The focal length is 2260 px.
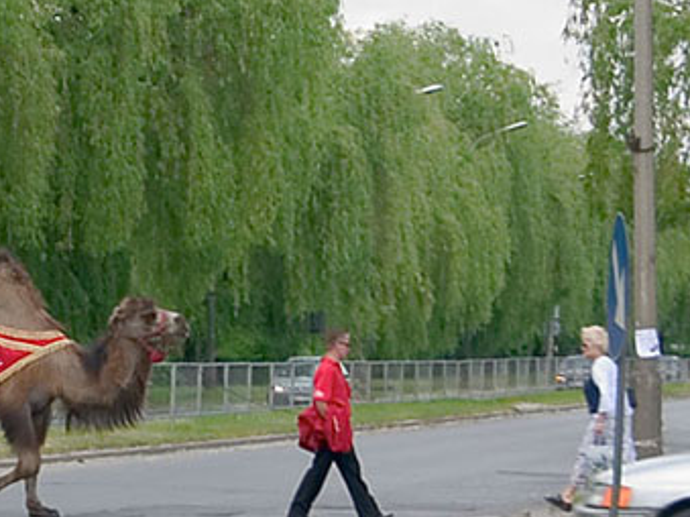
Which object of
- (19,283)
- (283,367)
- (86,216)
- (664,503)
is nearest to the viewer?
(664,503)

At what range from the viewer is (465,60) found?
7387 centimetres

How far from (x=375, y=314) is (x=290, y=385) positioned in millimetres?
2950

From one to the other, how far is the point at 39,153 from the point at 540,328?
41.6 m

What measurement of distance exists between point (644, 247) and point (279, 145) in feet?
73.4

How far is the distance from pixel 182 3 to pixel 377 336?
839 inches

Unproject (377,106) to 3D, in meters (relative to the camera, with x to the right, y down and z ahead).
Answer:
(0.82, -3.80, 56.61)

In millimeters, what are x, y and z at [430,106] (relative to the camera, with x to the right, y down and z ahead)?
(2353, -4181, 62333)

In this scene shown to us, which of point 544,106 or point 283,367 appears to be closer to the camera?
point 283,367

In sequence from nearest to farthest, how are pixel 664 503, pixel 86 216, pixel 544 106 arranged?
pixel 664 503 → pixel 86 216 → pixel 544 106

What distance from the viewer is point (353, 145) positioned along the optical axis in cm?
5406

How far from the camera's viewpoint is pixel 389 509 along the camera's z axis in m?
25.6

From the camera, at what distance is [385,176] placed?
187ft

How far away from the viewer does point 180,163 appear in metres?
44.4

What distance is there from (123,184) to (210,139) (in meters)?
2.53

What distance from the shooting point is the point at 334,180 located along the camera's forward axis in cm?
5384

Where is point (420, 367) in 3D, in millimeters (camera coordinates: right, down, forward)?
(2232, 3236, 67403)

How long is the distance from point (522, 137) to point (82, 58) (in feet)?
99.8

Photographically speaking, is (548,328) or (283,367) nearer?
(283,367)

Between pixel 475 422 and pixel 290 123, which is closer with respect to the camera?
pixel 290 123

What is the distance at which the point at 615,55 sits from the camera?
41645mm

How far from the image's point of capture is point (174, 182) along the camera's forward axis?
44.4m

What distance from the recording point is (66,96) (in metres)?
42.0
